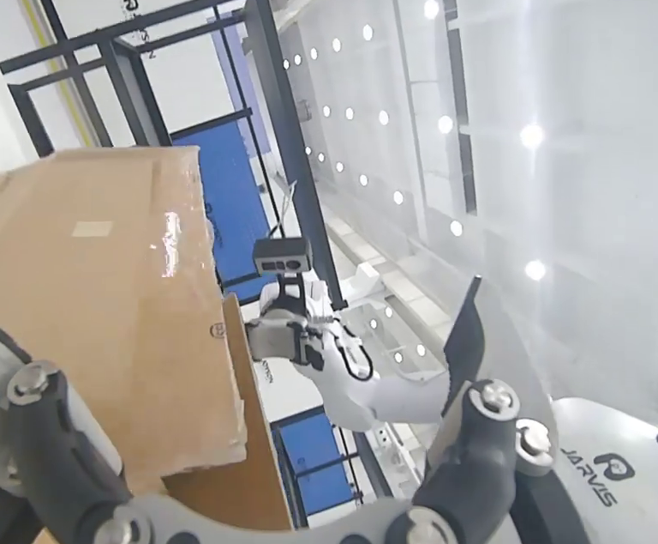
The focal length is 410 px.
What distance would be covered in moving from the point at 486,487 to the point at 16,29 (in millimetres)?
2917

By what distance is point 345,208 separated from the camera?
7.34 metres

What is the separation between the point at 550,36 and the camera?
4.08 metres

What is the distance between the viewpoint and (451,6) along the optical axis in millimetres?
4730

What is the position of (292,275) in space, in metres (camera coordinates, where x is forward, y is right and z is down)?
(0.515, -0.046, 0.005)

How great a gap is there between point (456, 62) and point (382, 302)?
357.7cm

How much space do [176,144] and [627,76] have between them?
12.841ft

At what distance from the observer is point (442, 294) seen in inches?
253.51

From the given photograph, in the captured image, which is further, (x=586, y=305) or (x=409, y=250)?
(x=409, y=250)

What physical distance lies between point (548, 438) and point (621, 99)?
4.85m

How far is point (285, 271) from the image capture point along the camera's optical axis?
18.84 inches

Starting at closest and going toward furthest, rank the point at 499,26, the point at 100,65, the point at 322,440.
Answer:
1. the point at 100,65
2. the point at 322,440
3. the point at 499,26

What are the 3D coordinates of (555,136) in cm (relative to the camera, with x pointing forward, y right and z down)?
(446.6, 233.6, -140.5)

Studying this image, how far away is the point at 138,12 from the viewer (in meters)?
2.42

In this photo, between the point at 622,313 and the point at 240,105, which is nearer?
the point at 240,105

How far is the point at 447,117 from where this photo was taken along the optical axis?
5.38m

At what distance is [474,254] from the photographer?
236.67 inches

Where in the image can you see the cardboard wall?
(32, 285)
